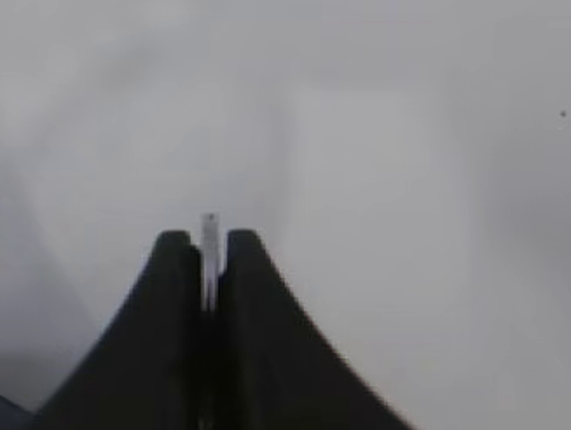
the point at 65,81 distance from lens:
9.2 inches.
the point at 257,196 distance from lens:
8.9 inches.
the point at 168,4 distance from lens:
9.3 inches.
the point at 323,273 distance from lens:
8.8 inches.
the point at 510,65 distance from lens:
8.9 inches.
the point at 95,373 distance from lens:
3.4 inches.
